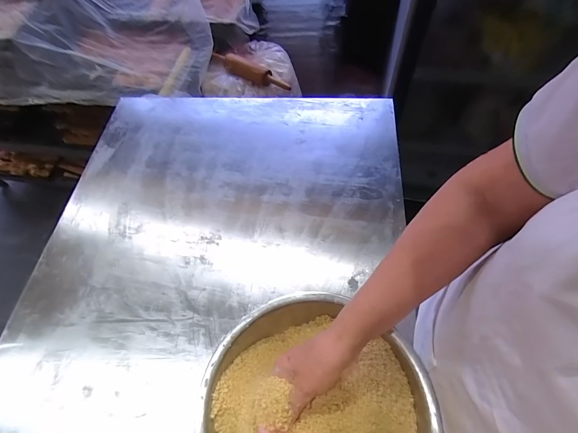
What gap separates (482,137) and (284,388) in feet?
4.11

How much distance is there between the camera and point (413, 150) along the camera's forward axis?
129.6cm

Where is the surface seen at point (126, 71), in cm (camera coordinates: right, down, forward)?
(-53.5, -47.7, 102.0)

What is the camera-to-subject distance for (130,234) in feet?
2.34

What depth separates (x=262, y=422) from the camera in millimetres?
361

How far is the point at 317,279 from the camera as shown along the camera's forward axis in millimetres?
626

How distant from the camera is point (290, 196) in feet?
2.40

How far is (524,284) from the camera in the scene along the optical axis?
0.734 feet

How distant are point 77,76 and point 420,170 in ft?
4.48

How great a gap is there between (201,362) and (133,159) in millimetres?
553

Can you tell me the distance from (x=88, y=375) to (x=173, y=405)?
17.5 centimetres

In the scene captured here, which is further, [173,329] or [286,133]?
[286,133]

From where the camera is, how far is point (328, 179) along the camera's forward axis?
74.8 centimetres

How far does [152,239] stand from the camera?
0.70 m

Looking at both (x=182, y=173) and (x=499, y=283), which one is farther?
(x=182, y=173)

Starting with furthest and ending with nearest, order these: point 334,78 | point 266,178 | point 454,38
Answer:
point 334,78, point 454,38, point 266,178

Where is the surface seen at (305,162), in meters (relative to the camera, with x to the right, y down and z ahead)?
(0.041, -0.134, 0.776)

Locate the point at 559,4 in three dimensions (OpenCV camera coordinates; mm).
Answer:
(673, -529, 772)

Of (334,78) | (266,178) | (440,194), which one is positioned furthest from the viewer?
(334,78)

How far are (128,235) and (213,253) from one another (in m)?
0.21

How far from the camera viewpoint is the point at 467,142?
1.25 meters

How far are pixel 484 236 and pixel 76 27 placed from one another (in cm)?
132.3

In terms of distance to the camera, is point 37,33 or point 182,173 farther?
point 37,33
